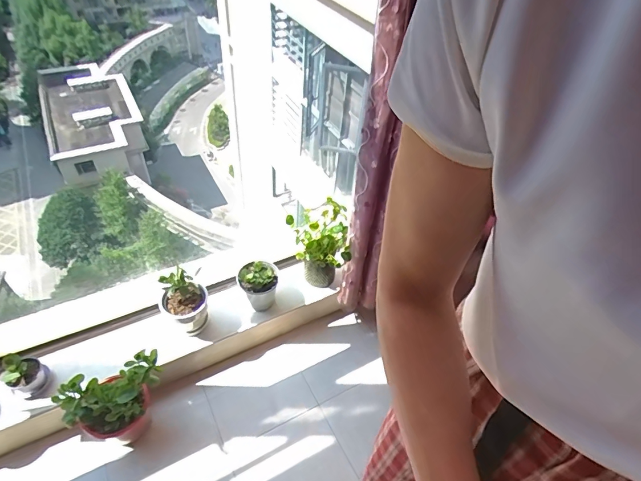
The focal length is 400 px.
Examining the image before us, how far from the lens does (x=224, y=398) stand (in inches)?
48.28

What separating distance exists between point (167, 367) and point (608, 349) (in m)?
1.181

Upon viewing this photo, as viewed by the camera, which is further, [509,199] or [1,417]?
[1,417]

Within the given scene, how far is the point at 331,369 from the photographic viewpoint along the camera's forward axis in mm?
1329

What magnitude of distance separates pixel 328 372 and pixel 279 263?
41.0 cm

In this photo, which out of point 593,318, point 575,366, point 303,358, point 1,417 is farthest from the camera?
point 303,358

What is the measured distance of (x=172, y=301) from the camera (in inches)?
45.67

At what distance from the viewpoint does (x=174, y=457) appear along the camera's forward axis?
3.621 ft

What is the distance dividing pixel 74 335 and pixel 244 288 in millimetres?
513

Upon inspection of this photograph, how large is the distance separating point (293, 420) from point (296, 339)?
277 millimetres

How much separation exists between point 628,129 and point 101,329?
134.6 centimetres

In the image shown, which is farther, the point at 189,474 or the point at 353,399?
the point at 353,399

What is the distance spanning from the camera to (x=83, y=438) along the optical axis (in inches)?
43.95

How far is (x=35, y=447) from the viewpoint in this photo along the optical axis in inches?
42.66

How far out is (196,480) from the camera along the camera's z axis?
3.514 ft

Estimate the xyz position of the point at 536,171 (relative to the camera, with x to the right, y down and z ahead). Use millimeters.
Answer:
(103, -33, 191)

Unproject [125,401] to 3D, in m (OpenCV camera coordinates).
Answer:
(-0.489, 0.404, 1.001)

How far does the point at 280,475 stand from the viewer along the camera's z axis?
3.593 feet

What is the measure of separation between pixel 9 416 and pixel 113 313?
0.347 meters

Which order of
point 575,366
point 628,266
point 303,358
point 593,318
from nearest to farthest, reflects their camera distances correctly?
point 628,266
point 593,318
point 575,366
point 303,358

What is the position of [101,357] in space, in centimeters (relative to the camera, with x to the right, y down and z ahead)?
(-61.8, 33.0, 112.4)

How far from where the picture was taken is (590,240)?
18.0 centimetres
